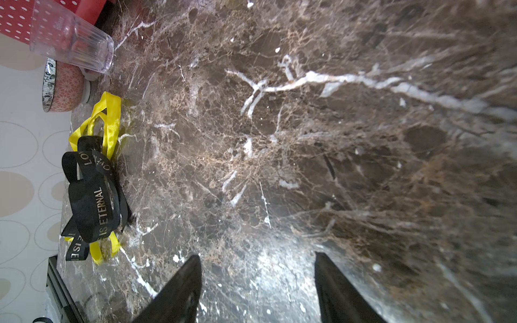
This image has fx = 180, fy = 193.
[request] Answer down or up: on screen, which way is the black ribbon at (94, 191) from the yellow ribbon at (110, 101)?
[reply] down
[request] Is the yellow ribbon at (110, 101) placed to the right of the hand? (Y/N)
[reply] N
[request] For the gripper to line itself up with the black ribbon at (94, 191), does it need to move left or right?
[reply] left
